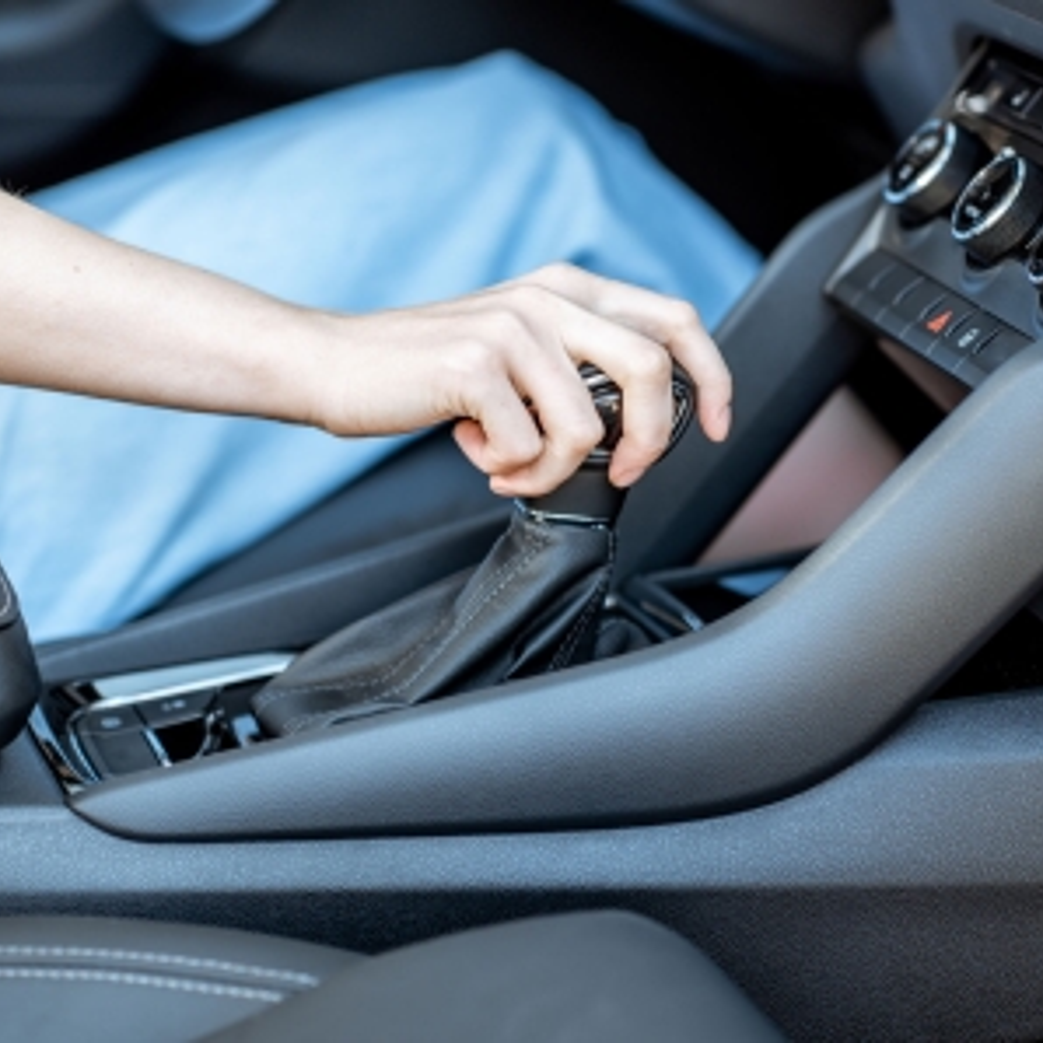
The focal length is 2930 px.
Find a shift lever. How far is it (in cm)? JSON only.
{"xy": [481, 603], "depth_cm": 108.7}
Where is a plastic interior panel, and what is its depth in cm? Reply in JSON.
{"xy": [831, 607], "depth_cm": 103.1}
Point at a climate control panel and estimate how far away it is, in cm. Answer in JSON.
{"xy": [1020, 211], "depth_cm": 111.7}
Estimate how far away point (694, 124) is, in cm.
161.6
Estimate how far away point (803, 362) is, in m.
1.289
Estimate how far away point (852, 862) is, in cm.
105.4
